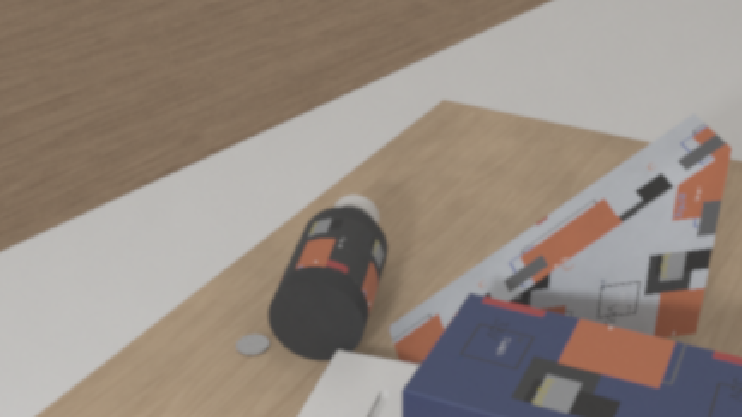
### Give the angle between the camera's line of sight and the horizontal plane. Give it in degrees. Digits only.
29

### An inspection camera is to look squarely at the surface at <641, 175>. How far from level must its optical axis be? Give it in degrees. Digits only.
56

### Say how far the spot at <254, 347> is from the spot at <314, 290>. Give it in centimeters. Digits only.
5.9

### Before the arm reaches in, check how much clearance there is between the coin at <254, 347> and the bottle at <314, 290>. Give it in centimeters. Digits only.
1.3

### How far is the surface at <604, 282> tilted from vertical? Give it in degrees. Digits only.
0

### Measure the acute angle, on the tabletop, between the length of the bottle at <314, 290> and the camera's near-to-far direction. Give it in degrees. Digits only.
11

